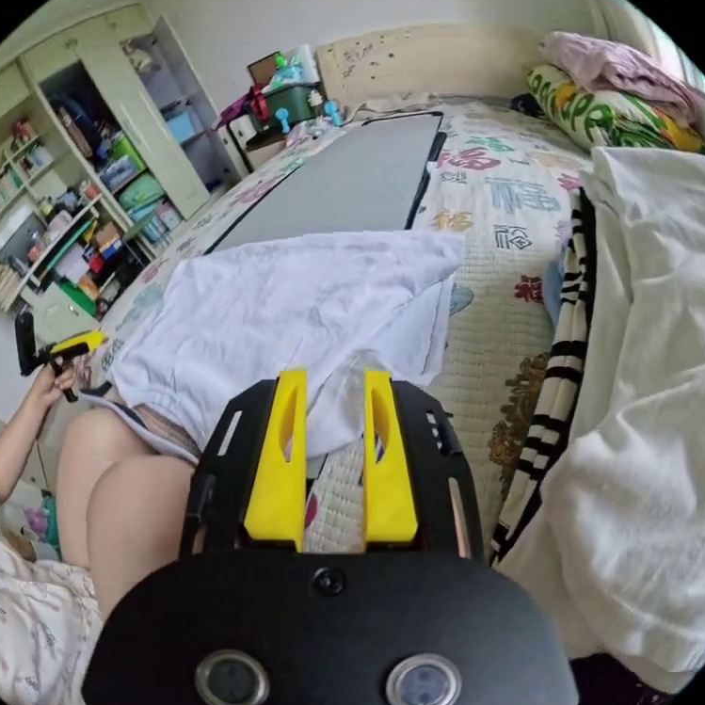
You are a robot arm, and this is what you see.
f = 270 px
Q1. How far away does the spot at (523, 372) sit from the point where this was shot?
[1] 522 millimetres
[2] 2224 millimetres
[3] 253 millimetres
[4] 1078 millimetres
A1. 3

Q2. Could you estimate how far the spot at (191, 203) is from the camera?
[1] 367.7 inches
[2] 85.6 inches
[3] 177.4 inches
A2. 2

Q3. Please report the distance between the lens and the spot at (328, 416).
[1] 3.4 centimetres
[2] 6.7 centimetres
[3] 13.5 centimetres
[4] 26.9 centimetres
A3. 4

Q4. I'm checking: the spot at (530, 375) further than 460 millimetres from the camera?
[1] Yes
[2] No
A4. 2

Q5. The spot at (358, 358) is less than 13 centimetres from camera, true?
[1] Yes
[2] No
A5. 2

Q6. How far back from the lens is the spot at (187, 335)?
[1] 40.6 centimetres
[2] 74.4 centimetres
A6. 1

